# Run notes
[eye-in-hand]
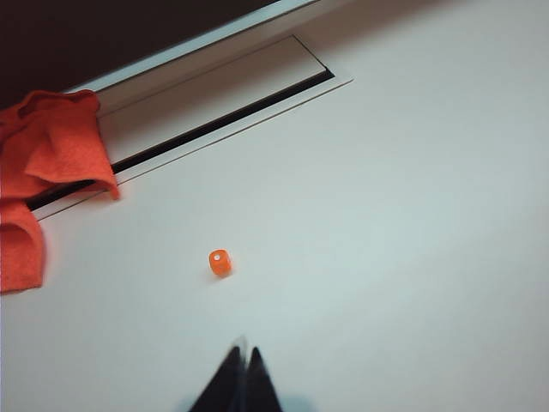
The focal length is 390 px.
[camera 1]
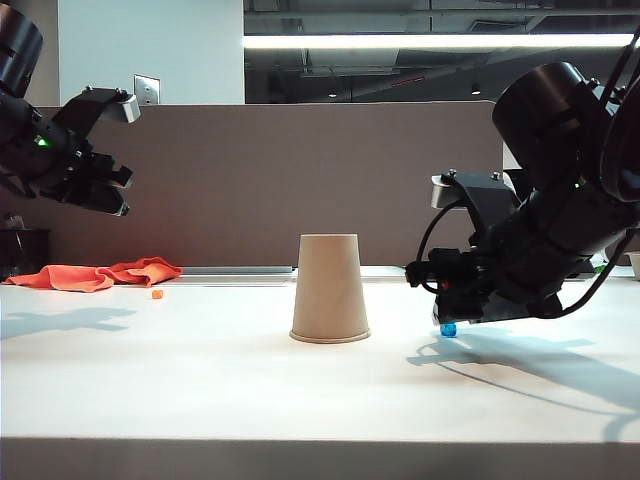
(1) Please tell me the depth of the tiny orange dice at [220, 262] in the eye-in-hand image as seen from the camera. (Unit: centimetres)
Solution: The tiny orange dice at [220, 262] in the eye-in-hand image sits about 25.1 cm away.
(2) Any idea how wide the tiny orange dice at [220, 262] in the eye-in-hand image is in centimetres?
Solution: Probably around 1.4 cm.
